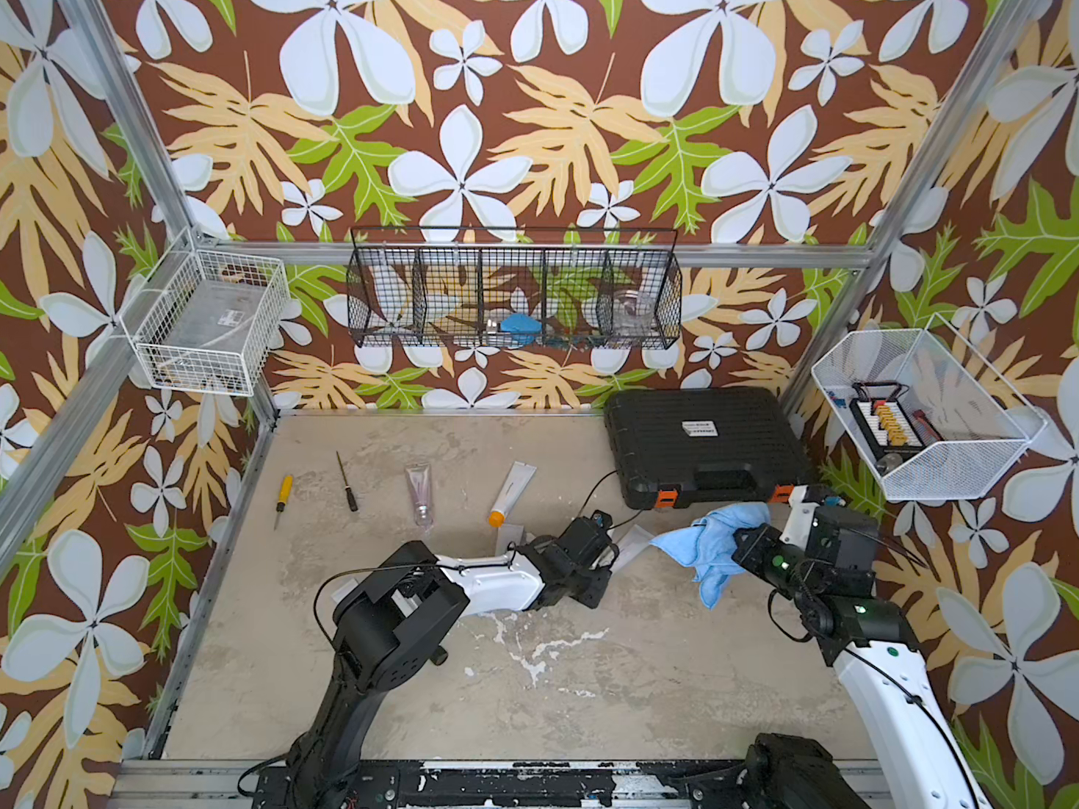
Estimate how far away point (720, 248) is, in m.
0.956
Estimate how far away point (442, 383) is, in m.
1.214
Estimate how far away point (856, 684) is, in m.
0.519
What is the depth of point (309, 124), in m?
0.804
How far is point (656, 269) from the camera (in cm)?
95.4
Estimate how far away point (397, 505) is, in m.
1.075
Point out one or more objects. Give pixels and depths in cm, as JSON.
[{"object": "blue item in basket", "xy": [522, 327], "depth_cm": 96.3}, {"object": "black base rail", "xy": [716, 791], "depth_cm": 75.7}, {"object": "yellow handle screwdriver", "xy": [287, 483], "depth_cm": 109.5}, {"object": "black wire basket", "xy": [420, 288], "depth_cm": 99.4}, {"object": "black plastic tool case", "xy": [681, 446], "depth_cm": 110.2}, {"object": "black box in basket", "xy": [882, 420], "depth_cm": 84.6}]
